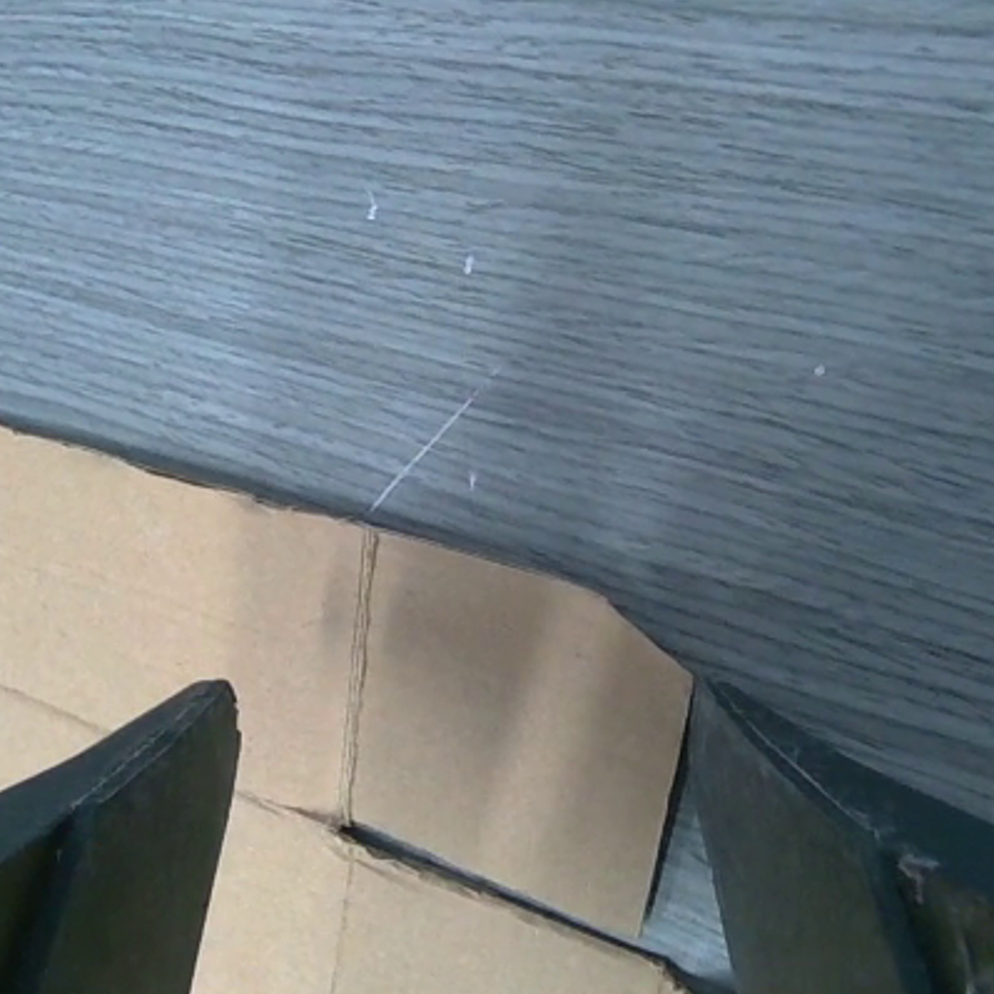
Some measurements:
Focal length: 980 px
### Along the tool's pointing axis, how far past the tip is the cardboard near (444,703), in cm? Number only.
1.1

